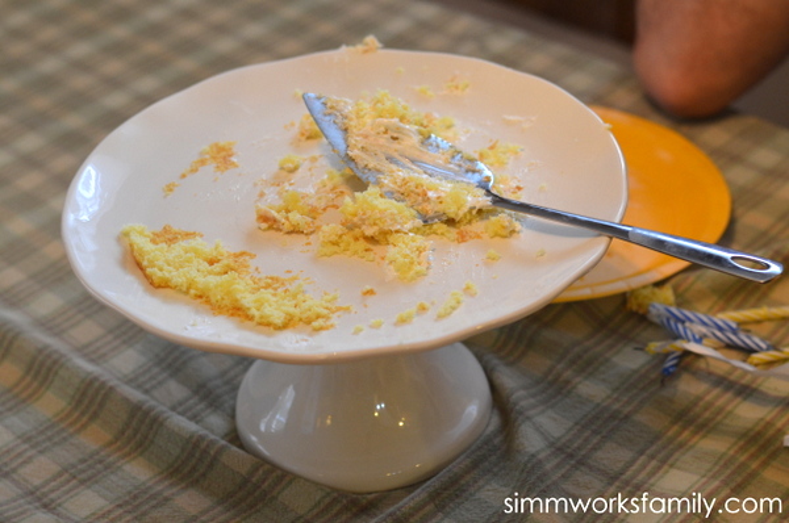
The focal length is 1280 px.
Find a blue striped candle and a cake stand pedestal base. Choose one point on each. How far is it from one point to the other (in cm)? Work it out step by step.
Blue striped candle: pixel (692, 317), depth ≈ 68.8 cm
Cake stand pedestal base: pixel (364, 417), depth ≈ 63.8 cm
Offset across the image ≈ 18.1 cm
Depth offset = 68.8 − 63.8 = 5.0 cm
Straight-line distance = √(offset across the image² + depth offset²) = √(18.1² + 5.0²) = 18.8 cm
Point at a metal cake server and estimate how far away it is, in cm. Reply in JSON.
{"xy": [604, 227], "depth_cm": 56.7}
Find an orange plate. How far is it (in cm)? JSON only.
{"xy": [656, 205], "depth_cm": 75.8}
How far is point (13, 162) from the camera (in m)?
0.88
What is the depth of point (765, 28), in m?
0.82
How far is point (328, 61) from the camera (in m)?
0.71
